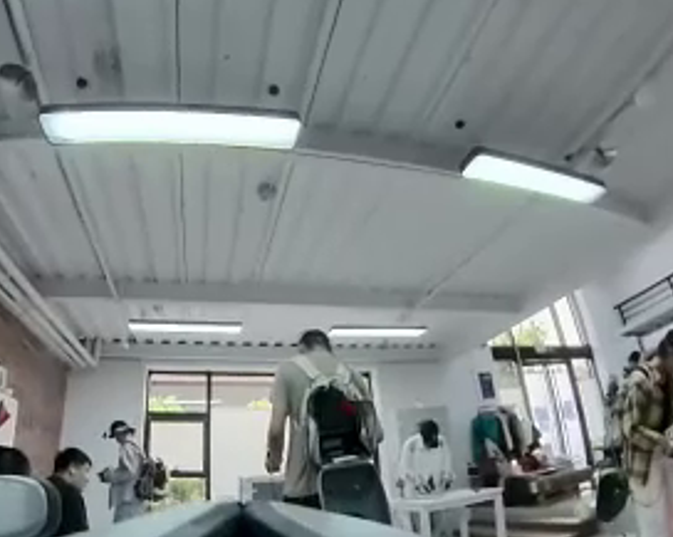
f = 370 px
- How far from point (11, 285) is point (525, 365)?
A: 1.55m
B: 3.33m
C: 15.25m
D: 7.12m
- D
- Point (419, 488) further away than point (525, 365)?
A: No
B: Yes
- A
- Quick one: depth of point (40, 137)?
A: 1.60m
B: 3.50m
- A
